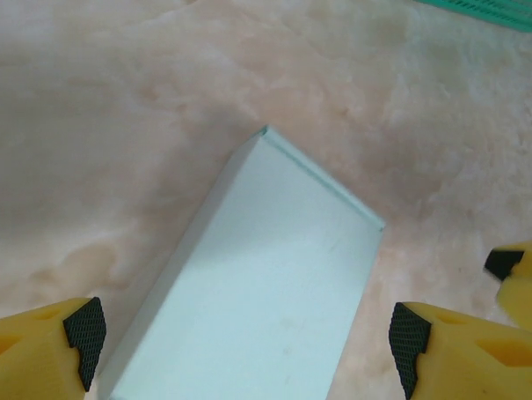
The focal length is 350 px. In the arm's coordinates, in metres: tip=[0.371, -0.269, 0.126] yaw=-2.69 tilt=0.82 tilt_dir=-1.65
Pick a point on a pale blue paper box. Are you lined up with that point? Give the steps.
Pale blue paper box: at (268, 285)
Where the gripper would land if lowered vertically: (172, 299)
Error right in the picture: about 0.048 m
Error up in the picture: about 0.006 m
Picture right, in the arm's axes = (cos(yaw), sin(yaw)) = (cos(-2.69), sin(-2.69)) = (-0.900, -0.436)
Picture up, in the arm's axes = (-sin(yaw), cos(yaw)) = (0.436, -0.900)
Move = error right * picture right + error up * picture up = 0.048 * (-0.900, -0.436) + 0.006 * (0.436, -0.900) = (-0.041, -0.026) m
Target = tip + move = (0.371, -0.269) + (-0.041, -0.026) = (0.330, -0.295) m
Distance to move = sqrt((-0.041)^2 + (-0.026)^2) = 0.049 m
Lined up (within 0.02 m)? 0.049 >= 0.02, so no
